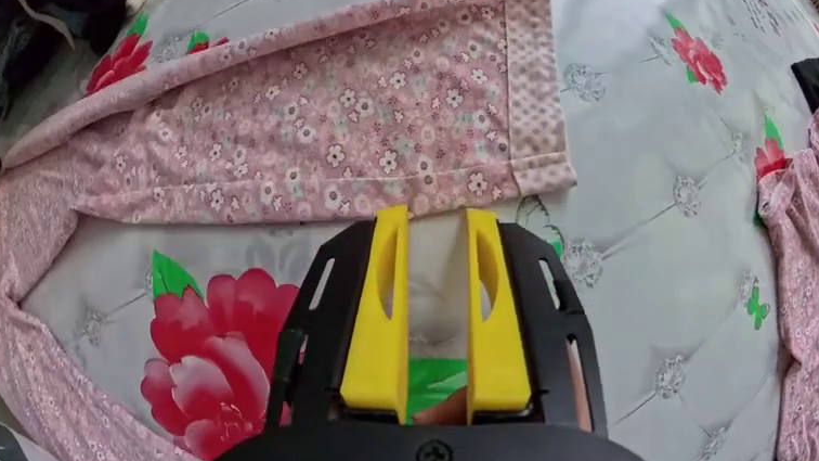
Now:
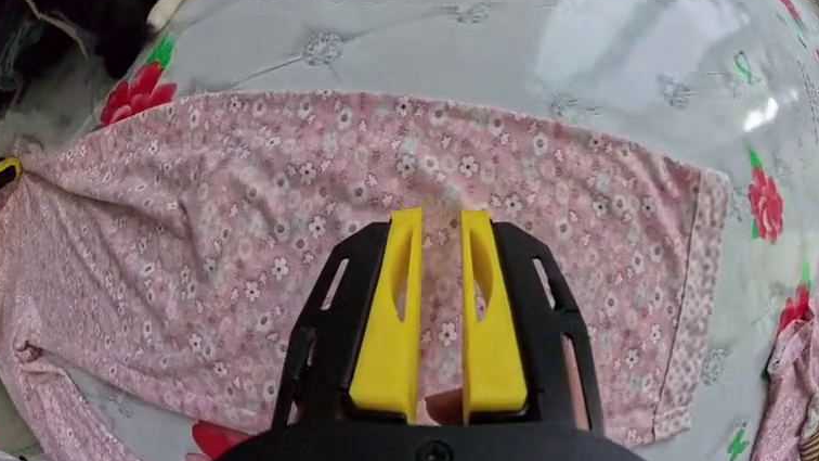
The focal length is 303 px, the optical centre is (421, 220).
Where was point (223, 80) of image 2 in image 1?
[192, 25]
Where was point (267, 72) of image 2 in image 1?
[225, 11]
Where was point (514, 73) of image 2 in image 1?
out of view
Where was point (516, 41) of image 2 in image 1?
out of view
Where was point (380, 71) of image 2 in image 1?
out of view
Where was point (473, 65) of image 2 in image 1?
out of view
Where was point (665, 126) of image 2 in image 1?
out of view
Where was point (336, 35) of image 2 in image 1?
out of view
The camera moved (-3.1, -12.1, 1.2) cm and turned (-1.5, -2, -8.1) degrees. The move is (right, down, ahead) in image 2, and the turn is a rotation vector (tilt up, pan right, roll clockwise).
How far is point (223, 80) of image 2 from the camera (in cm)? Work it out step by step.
In image 1: (192, 25)
Lens distortion: too large to triangulate
Depth ≈ 21.9 cm
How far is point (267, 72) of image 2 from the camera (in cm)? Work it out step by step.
In image 1: (225, 11)
Lens distortion: too large to triangulate
Depth ≈ 21.8 cm
